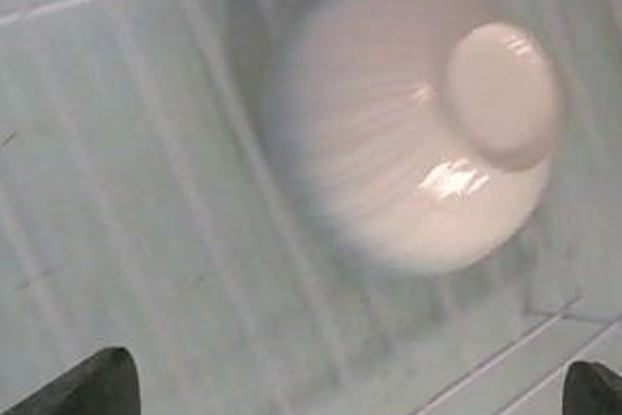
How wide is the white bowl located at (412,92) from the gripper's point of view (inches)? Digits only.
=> 4.1
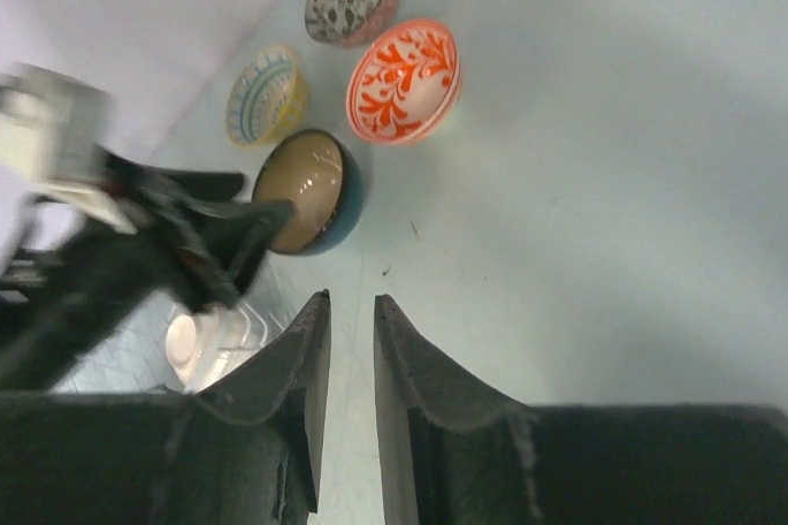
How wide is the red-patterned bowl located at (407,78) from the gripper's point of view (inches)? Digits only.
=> 4.4
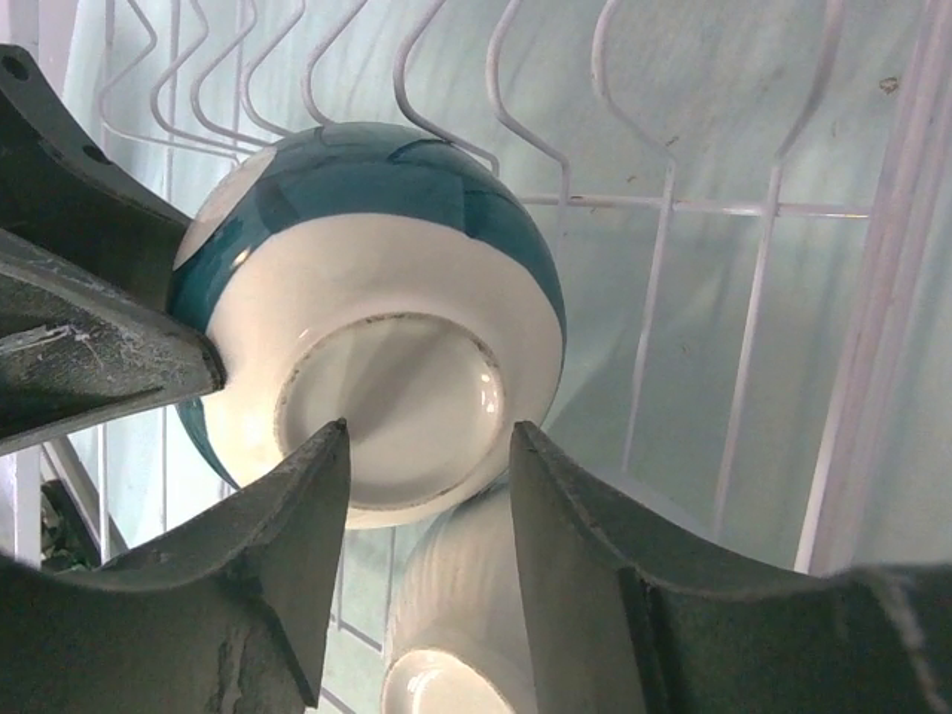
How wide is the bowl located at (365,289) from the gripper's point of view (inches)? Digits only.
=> 3.4
